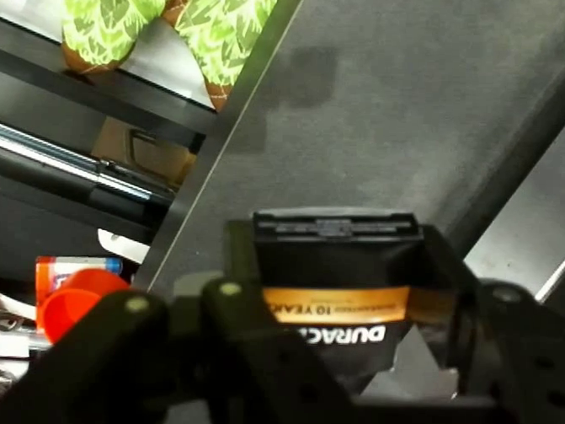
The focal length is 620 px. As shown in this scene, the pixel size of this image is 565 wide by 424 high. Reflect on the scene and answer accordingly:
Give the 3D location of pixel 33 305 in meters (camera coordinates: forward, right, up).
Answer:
(0.513, -0.213, -0.080)

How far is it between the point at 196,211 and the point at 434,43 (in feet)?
0.530

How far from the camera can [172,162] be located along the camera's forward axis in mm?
477

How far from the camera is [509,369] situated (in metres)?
0.099

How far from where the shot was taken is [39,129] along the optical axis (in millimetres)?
452

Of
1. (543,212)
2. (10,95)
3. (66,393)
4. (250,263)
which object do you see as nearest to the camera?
(66,393)

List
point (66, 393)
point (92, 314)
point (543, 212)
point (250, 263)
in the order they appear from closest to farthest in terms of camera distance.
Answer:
point (66, 393)
point (92, 314)
point (250, 263)
point (543, 212)

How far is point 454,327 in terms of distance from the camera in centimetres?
14.0

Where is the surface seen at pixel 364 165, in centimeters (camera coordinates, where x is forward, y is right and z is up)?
(36.6, 4.7, 2.7)

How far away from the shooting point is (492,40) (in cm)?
34.8

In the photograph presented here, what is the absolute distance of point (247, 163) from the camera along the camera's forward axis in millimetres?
351

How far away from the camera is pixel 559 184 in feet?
1.104

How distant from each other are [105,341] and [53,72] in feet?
1.014

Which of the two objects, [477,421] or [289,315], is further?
[289,315]

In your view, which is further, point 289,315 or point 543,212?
point 543,212

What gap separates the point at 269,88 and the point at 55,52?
166mm

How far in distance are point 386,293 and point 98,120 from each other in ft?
1.145

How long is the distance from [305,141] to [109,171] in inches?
7.25

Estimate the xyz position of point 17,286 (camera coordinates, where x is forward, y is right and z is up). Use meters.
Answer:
(0.506, -0.224, -0.063)

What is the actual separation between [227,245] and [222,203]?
21.9cm

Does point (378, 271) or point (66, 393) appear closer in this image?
point (66, 393)

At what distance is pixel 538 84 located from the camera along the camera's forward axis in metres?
0.365

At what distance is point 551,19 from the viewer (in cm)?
34.9
